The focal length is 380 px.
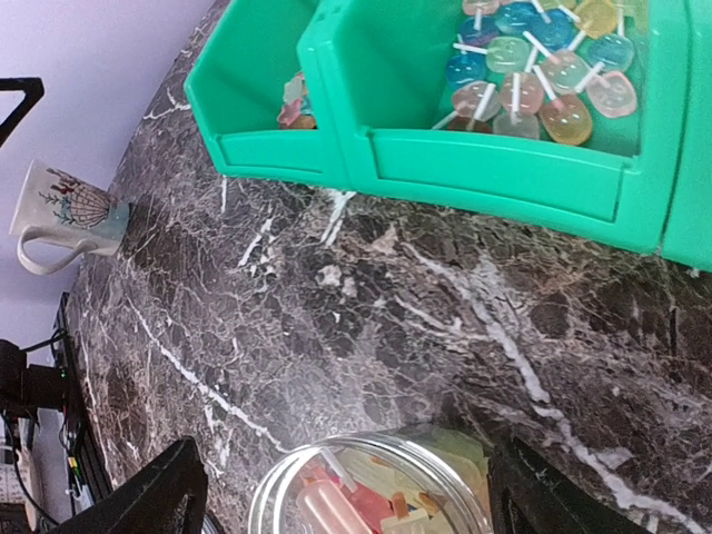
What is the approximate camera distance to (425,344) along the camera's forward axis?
0.521ft

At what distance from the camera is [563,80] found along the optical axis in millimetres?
134

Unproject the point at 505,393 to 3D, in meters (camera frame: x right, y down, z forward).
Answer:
(0.062, 0.048, 0.133)

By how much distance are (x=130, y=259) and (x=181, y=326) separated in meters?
0.158

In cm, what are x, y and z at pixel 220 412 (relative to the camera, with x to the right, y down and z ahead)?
(-8.1, 9.4, 22.6)

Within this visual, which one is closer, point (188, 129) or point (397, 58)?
point (397, 58)

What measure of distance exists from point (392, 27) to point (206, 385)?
0.239 meters

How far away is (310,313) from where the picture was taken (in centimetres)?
20.1

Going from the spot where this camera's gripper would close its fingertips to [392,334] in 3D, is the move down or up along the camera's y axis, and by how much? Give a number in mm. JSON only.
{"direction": "up", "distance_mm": 22}

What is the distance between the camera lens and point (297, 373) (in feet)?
0.645

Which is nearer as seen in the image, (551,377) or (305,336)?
(551,377)

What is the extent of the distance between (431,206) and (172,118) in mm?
376

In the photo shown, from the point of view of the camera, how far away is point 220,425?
0.734 feet

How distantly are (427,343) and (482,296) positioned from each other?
0.031 m

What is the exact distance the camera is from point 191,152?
13.55 inches

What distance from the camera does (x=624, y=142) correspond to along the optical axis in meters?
0.117

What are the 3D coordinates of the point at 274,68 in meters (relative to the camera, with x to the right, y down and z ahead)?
(-0.049, -0.136, 0.233)

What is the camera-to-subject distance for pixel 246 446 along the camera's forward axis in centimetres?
20.6

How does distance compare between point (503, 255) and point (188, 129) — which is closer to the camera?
point (503, 255)

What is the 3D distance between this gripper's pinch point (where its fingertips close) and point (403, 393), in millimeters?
70

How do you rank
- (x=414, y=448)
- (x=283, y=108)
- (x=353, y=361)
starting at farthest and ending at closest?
(x=283, y=108) → (x=353, y=361) → (x=414, y=448)

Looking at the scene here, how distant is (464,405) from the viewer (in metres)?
0.142

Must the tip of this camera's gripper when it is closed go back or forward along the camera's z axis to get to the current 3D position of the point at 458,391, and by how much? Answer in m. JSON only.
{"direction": "forward", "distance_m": 0.051}

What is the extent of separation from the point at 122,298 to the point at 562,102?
421 millimetres

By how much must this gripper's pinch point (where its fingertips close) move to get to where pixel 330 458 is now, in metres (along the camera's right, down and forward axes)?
(-0.005, 0.010, 0.020)

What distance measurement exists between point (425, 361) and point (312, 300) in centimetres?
7.3

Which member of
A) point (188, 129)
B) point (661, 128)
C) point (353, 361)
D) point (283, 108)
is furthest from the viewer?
point (188, 129)
